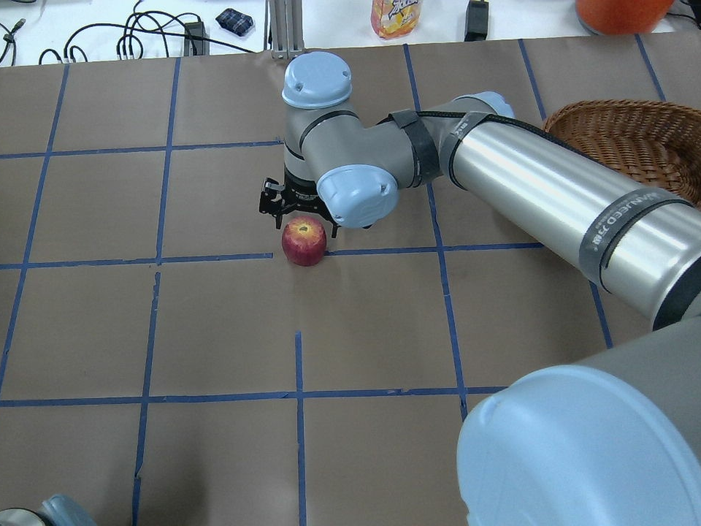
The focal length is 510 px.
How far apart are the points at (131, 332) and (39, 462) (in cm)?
23.2
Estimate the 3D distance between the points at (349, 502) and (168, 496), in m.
0.261
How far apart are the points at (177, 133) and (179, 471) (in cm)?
61.9
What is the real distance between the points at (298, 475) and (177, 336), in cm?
28.7
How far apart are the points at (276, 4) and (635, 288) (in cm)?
82.7
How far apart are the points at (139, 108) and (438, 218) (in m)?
0.630
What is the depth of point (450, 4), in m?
1.225
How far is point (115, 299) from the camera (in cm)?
86.8
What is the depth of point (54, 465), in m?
0.763
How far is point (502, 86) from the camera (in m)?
1.005
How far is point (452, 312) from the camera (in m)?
0.829
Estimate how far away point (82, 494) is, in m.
0.744
